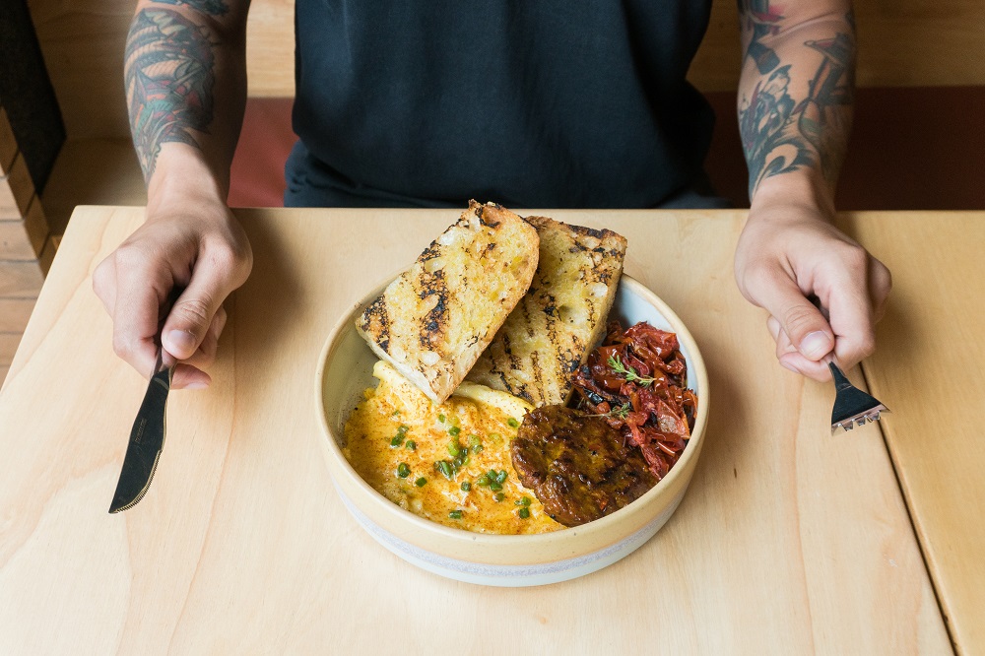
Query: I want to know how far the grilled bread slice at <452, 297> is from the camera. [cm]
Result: 76.7 cm
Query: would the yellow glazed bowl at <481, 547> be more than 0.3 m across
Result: nope
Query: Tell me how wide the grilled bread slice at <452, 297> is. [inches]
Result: 2.7 in
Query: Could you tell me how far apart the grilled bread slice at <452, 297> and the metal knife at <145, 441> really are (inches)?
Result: 8.2 in
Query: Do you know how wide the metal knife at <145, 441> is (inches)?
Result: 0.8 in
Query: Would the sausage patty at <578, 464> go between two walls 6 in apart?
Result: yep
